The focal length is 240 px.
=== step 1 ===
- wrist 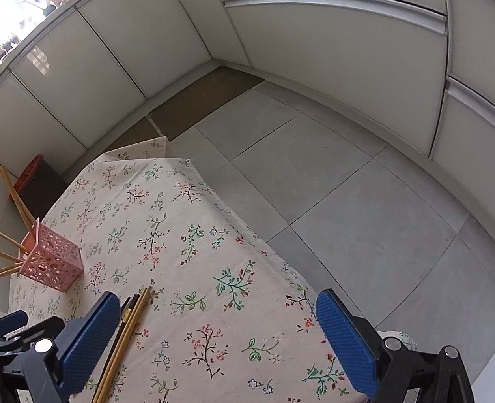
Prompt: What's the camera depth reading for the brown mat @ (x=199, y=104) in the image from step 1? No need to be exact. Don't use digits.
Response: One hundred four centimetres

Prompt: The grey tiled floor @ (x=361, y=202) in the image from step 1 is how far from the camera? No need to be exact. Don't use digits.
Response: Fifty-four centimetres

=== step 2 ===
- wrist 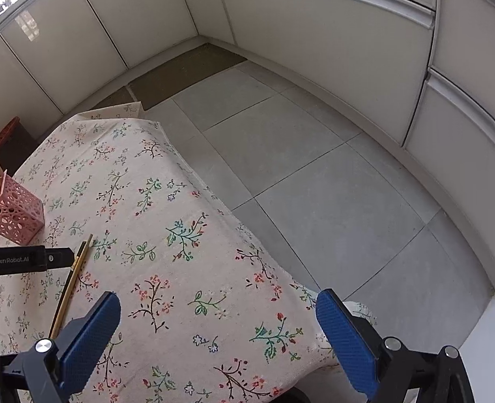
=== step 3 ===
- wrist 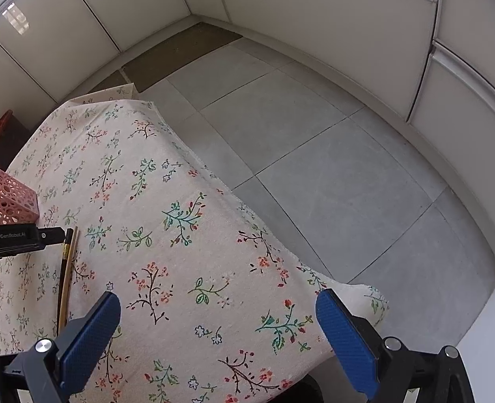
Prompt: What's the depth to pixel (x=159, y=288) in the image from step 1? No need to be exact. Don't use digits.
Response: Twenty-seven centimetres

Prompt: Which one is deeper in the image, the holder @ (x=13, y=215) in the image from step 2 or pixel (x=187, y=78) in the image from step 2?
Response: Pixel (x=187, y=78) in the image from step 2

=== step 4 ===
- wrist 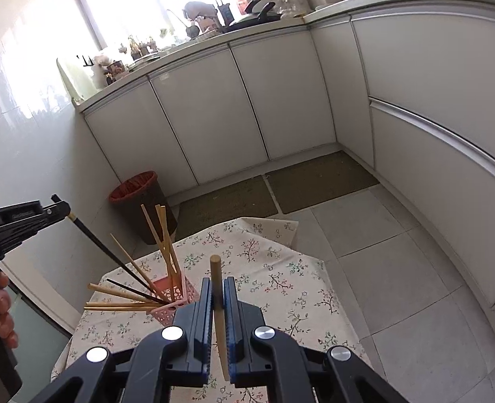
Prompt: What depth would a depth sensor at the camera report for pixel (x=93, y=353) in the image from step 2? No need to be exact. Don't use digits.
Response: Six centimetres

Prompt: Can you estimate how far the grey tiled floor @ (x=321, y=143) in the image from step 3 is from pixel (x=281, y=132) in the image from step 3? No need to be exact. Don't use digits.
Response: Ten centimetres

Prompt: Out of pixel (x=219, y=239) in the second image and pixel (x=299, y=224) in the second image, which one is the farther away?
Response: Pixel (x=299, y=224) in the second image

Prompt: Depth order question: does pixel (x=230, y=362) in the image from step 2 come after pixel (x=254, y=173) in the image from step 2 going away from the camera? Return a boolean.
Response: False

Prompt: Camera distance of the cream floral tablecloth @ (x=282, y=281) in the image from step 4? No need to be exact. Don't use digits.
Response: Forty-five centimetres

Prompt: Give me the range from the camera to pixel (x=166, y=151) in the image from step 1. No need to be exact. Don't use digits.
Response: Sixty centimetres

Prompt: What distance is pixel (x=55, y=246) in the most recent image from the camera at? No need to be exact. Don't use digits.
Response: Sixty-three centimetres

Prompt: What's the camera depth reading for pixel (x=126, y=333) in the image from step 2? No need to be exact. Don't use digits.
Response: Nineteen centimetres

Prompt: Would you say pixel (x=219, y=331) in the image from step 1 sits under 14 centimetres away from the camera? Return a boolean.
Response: False

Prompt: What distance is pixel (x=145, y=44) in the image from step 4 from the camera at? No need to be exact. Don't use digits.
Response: One hundred thirty-five centimetres

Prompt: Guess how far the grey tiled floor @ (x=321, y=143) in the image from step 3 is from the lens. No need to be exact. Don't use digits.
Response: Fifty-five centimetres

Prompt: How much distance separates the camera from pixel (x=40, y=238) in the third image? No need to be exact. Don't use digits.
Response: Eighteen centimetres

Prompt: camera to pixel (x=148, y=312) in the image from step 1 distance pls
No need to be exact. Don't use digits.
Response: Twenty-five centimetres

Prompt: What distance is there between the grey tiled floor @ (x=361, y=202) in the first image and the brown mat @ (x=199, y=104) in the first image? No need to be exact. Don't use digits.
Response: Eighty-three centimetres

